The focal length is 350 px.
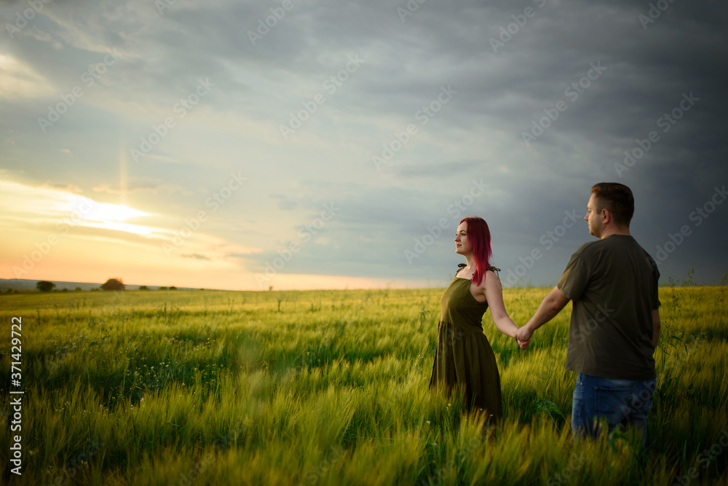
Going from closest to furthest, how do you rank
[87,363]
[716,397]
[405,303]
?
[716,397] → [87,363] → [405,303]

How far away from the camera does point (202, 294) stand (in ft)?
112

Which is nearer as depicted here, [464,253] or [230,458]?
[230,458]

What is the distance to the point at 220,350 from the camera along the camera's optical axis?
6711 millimetres

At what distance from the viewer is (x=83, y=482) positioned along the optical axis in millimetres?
2531

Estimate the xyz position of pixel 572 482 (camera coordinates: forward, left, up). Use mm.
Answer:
(2115, -1257, -1443)

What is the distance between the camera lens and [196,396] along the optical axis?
4.18 metres

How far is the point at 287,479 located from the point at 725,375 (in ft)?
20.1

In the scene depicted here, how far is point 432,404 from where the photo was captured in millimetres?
3537

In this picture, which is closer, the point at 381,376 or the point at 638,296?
the point at 638,296

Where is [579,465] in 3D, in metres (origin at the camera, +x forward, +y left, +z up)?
(2.19, -1.34, -1.39)

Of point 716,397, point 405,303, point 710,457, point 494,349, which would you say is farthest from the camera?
point 405,303

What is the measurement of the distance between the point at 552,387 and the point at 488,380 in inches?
54.7

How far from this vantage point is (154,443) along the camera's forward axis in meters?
3.19

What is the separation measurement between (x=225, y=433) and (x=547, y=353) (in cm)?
538

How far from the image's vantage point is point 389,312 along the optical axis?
11.3m

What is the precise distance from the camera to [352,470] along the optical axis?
2139 mm

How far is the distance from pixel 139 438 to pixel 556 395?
4.54 metres

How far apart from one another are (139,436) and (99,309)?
39.2 feet

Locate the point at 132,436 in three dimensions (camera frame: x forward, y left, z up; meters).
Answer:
(3.17, 2.10, -1.75)

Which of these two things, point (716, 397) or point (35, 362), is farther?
point (35, 362)

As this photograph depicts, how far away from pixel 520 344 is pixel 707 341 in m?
6.94

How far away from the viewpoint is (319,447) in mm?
2684
